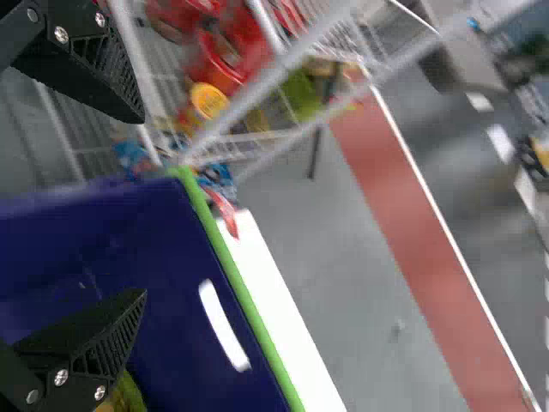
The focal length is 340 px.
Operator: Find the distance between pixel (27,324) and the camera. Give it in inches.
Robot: 18.5 inches
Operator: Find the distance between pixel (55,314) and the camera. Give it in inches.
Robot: 19.5 inches
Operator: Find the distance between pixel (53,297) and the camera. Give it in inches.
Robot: 19.8 inches
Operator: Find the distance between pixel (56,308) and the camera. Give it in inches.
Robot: 19.7 inches
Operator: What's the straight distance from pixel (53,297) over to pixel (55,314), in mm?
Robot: 25 millimetres
